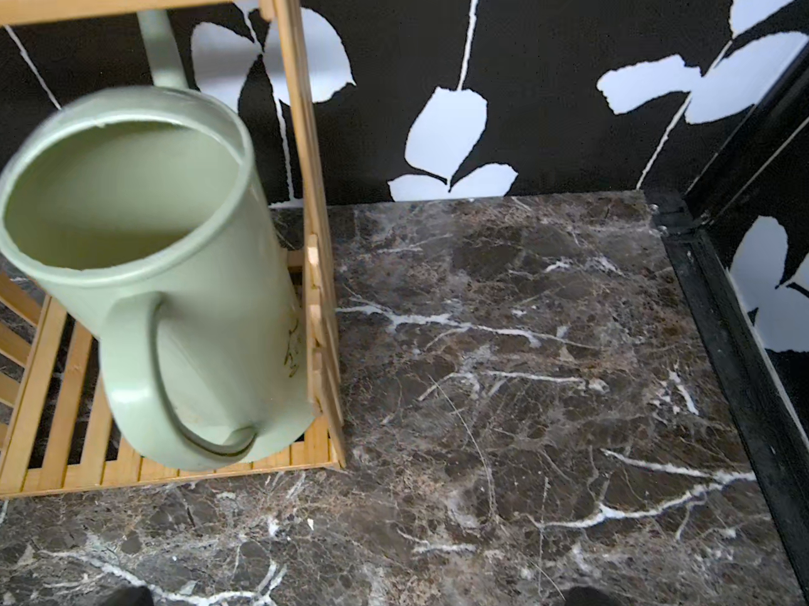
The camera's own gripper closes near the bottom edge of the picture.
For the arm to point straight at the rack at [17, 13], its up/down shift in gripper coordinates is 12.7 cm up.
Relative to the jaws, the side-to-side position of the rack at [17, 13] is 12.8 cm to the left.
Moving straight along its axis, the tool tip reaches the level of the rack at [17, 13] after 13.3 cm.
